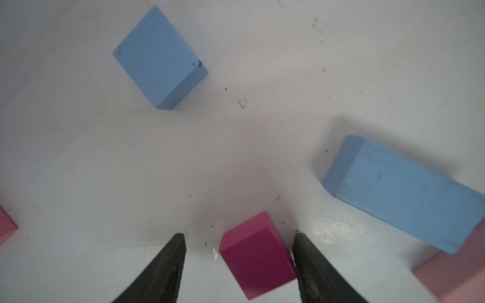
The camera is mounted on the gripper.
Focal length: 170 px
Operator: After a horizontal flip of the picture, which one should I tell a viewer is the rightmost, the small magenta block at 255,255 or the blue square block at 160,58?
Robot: the blue square block
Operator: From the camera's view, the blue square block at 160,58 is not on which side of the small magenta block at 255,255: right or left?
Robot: right
